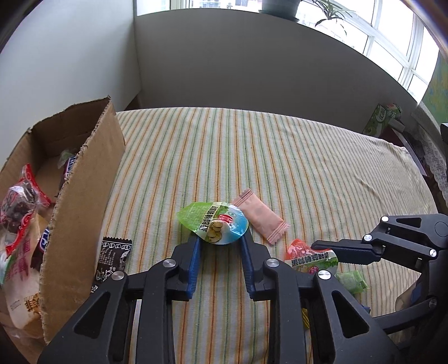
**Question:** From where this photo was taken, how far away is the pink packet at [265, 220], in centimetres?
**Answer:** 13.1 centimetres.

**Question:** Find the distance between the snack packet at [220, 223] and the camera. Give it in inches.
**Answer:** 4.2 inches.

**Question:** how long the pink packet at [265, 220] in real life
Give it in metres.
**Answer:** 0.048 metres.

